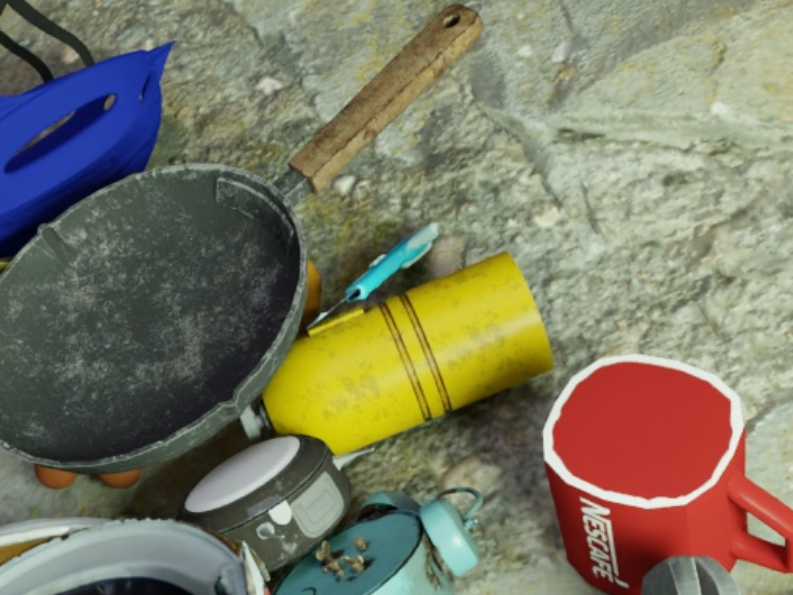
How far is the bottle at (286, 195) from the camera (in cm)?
86.3
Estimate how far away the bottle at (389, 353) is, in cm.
77.4
